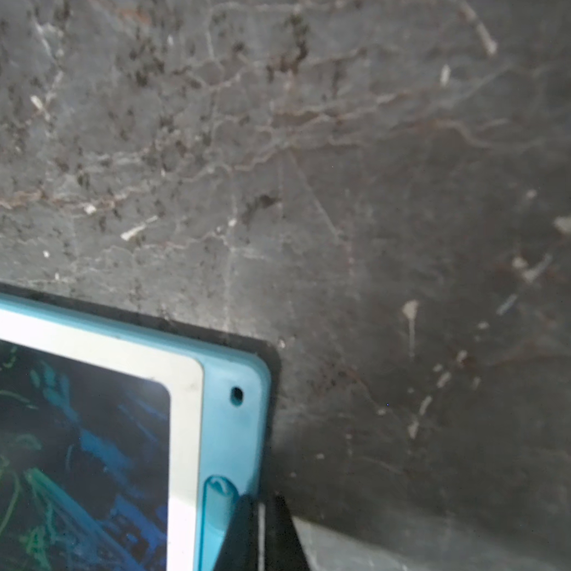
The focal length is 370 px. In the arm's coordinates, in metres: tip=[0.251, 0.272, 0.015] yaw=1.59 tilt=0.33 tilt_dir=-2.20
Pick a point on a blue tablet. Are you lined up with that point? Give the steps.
Blue tablet: pixel (8, 455)
Where the gripper would land: (276, 500)
Gap right in the picture: about -0.088 m
Gap up in the picture: about -0.002 m
Picture right, in the arm's axes = (cos(yaw), sin(yaw)) = (cos(1.59), sin(1.59)) = (-0.019, 1.000)
Picture up, in the arm's axes = (-sin(yaw), cos(yaw)) = (-1.000, -0.019)
Move = gap right * picture right + gap up * picture up = -0.088 * (-0.019, 1.000) + (-0.002) * (-1.000, -0.019) = (0.004, -0.088) m
New position = tip + move = (0.251, 0.272) + (0.004, -0.088) = (0.255, 0.184) m
Distance to move = sqrt(0.004^2 + (-0.088)^2) = 0.088 m
Lined up (within 0.02 m)? 0.088 >= 0.02, so no
